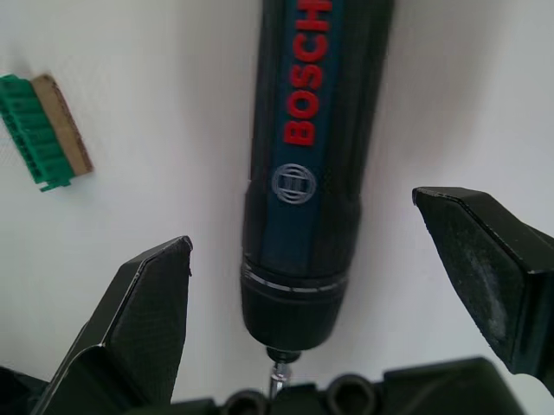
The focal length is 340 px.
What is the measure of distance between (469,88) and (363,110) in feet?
0.131

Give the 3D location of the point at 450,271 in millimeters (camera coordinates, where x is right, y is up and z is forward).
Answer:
(46, -18, 89)

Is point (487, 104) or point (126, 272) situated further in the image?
point (487, 104)

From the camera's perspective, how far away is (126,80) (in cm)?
15.3

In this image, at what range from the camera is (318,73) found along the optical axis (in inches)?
3.64

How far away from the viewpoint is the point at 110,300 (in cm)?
7.1

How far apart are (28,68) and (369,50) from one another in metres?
0.167

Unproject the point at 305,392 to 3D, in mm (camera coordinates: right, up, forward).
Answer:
(5, -33, 60)

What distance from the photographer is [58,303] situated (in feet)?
0.707

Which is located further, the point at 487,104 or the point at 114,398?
the point at 487,104

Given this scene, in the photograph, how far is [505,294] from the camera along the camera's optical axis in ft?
0.221

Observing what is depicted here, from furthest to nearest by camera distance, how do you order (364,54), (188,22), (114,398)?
(188,22), (364,54), (114,398)

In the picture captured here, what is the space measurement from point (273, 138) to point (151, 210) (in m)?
0.095

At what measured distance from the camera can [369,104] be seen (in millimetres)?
101

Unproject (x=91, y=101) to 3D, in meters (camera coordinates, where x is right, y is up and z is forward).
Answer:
(-0.091, 0.051, 0.163)

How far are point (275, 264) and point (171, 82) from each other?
0.298 feet

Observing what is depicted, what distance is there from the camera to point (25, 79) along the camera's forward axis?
0.166 meters

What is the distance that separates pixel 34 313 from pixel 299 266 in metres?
0.214

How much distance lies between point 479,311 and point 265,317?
0.066 m

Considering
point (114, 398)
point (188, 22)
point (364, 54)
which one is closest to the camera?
point (114, 398)

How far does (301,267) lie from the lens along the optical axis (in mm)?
109

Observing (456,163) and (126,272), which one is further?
(456,163)

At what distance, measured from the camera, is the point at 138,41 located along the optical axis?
0.468ft
